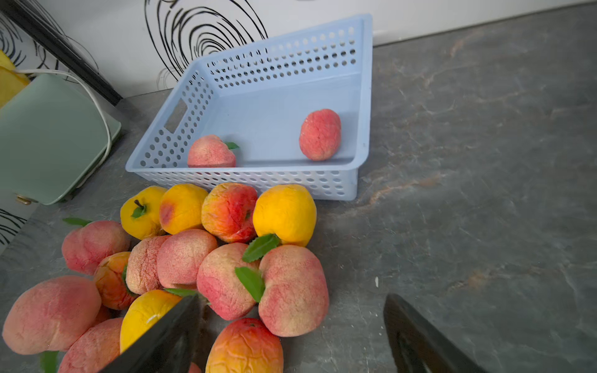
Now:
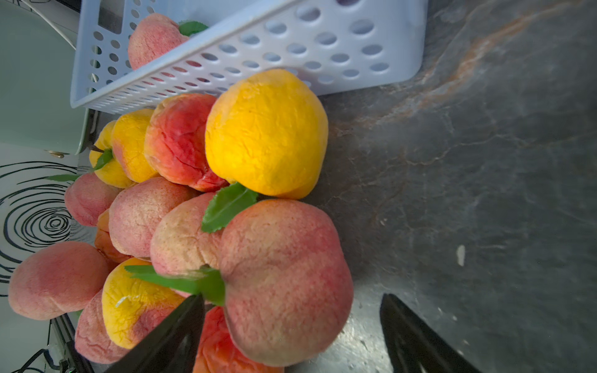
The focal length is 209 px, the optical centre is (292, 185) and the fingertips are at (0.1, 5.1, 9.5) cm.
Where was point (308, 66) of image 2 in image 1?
[311, 186]
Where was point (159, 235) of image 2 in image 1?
[212, 260]
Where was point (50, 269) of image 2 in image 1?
[69, 294]
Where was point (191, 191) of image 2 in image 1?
[218, 241]
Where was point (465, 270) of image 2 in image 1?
[379, 289]
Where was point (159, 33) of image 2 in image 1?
[218, 147]
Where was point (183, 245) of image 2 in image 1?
[233, 266]
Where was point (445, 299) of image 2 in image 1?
[372, 305]
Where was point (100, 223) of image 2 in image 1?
[112, 263]
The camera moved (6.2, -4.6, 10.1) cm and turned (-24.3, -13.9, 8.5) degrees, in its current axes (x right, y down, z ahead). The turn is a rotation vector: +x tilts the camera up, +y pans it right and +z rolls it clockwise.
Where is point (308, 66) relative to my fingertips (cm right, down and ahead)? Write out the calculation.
In image 1: (311, 186)
Lens distortion: small
With the camera's turn undone = (311, 186) rotated by (24.3, 13.9, -8.5) degrees = (362, 81)
Disparity in x = 362 − 308 = 54 px
Pixels from centre = 362 − 292 = 70 px
Depth = (focal length × move right − pixels from centre × move ahead) ÷ disparity = (209 × 6.2 − 70 × 10.1) ÷ 54 = (1295.8 − 707) ÷ 54 = 588.8 ÷ 54 = 10.9 cm
Right of the camera ≈ 0.9 cm
Down from the camera ≈ -5.8 cm
Offset = (right, down, depth) − fingertips = (0.9, -5.8, 10.9) − (0.1, 5.1, 9.5) = (0.8, -10.9, 1.4) cm
Between the fingers? no
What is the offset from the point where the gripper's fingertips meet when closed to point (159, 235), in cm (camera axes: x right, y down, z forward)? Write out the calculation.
In image 1: (212, 260)
Lens distortion: small
With the camera's turn undone = (212, 260) rotated by (24.3, 13.9, -8.5) degrees = (274, 173)
Disparity in x = 274 − 159 = 115 px
Pixels from centre = 274 − 292 = -18 px
Depth = (focal length × move right − pixels from centre × move ahead) ÷ disparity = (209 × 6.2 − (-18) × 10.1) ÷ 115 = (1295.8 − (-181.8)) ÷ 115 = 1477.6 ÷ 115 = 12.8 cm
Right of the camera ≈ -8.1 cm
Down from the camera ≈ 2.9 cm
Offset = (right, down, depth) − fingertips = (-8.1, 2.9, 12.8) − (0.1, 5.1, 9.5) = (-8.2, -2.2, 3.3) cm
Between the fingers? no
